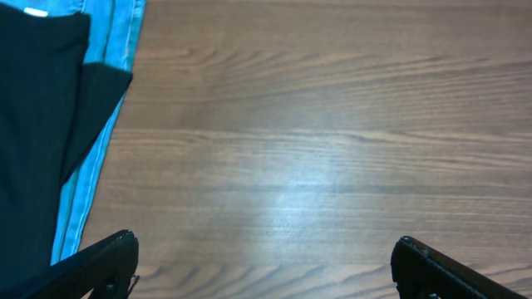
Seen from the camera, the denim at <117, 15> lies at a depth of 37.5 centimetres.
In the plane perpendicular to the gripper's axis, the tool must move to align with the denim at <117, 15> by 20.9 centimetres left and 7.7 centimetres up.
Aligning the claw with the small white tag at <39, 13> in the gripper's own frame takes 30.0 centimetres left and 7.9 centimetres up.
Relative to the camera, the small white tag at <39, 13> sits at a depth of 35.3 centimetres.
